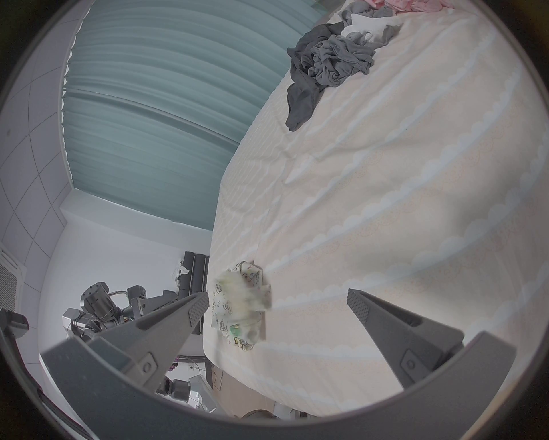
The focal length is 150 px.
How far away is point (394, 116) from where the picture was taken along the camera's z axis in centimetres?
14.5

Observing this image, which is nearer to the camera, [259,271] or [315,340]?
[315,340]

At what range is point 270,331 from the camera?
0.241 metres

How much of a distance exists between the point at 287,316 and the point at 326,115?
41.2 cm

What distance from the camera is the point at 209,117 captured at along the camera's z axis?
118.2 centimetres

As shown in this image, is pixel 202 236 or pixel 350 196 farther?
pixel 202 236

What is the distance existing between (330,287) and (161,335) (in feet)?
0.618

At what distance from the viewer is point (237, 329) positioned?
0.921 ft

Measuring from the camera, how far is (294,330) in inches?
7.89

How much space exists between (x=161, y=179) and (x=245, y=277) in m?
1.979

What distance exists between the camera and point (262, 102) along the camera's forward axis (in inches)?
45.39

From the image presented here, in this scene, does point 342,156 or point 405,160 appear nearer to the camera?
point 405,160

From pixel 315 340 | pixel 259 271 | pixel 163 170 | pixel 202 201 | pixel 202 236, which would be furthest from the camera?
pixel 202 236

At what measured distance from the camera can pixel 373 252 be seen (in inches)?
5.83

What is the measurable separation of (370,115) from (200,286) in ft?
7.884

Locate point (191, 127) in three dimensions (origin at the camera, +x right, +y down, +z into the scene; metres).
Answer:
(-0.830, -0.924, 1.218)

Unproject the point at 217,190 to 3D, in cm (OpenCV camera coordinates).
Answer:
(-77.4, -39.6, 192.8)

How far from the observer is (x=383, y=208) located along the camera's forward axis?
5.84 inches

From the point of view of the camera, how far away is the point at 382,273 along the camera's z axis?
0.430 ft

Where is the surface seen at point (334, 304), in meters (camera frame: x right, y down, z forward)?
(0.078, 0.107, 0.165)

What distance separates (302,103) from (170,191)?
204.6 centimetres

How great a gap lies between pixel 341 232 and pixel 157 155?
198.3 centimetres

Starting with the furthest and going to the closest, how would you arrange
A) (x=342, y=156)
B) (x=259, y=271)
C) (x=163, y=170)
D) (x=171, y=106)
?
(x=163, y=170) → (x=171, y=106) → (x=259, y=271) → (x=342, y=156)
